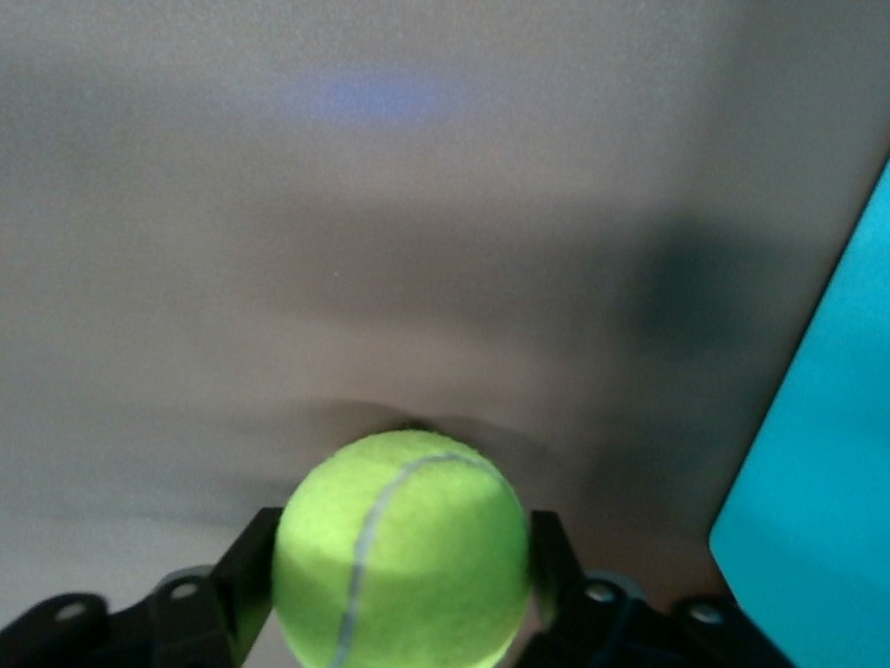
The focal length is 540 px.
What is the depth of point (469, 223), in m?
0.15
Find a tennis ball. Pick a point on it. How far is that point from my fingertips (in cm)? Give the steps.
Where the fingertips would meet: pixel (413, 532), depth: about 16.4 cm
Tennis ball: pixel (399, 562), depth: about 11.6 cm
Forward = object depth - fingertip depth = 11.6 - 16.4 = -4.8 cm
Right of the fingertips: about 0.0 cm
Down from the fingertips: about -1.1 cm
Straight-line distance = sqrt(forward^2 + right^2 + down^2) = sqrt((-4.8)^2 + 0.0^2 + (-1.1)^2) = 4.9 cm
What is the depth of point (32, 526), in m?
0.18
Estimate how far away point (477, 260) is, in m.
0.15
